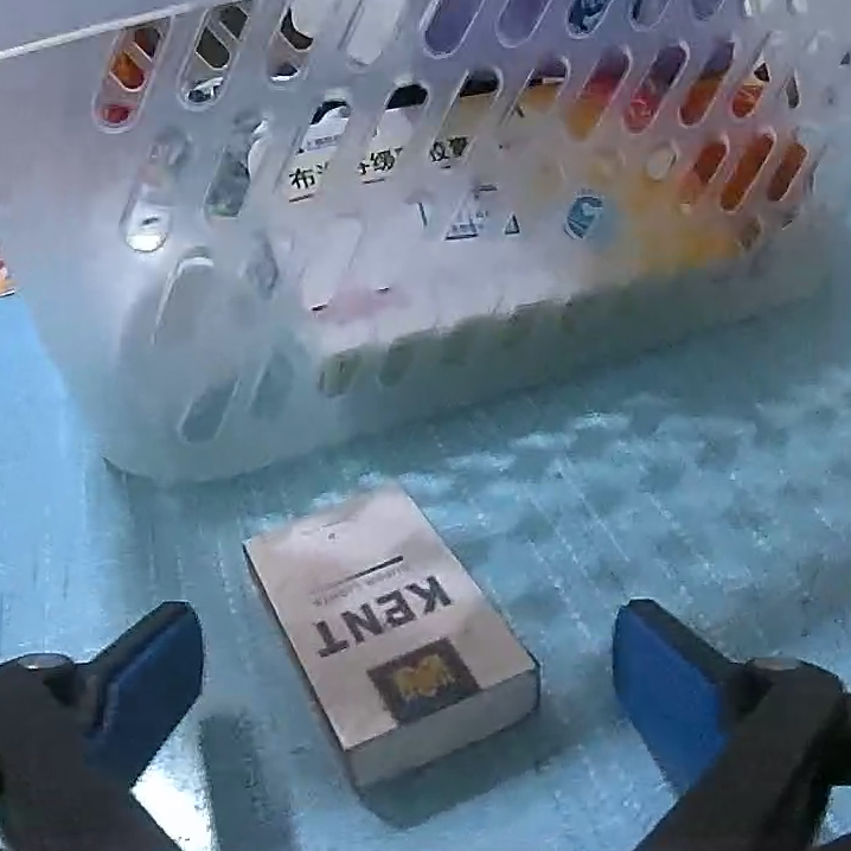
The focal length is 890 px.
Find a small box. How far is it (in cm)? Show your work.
Location: (413, 670)
Endpoints: (301, 669), (477, 585)
Span in pixels = √((477 - 301)² + (669 - 585)²) = 195 px
True span ≈ 3.5 cm
Depth = focal length × true span / span in pixels = 890 × 3.5 / 195 = 16.0 cm
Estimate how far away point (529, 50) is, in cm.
17.3
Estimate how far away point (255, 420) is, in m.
0.211
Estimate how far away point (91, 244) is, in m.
0.172
